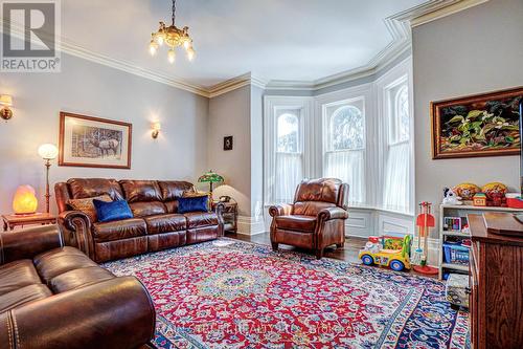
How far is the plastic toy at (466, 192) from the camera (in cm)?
266.4
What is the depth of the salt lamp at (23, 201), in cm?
311.7
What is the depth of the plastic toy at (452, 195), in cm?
267.0
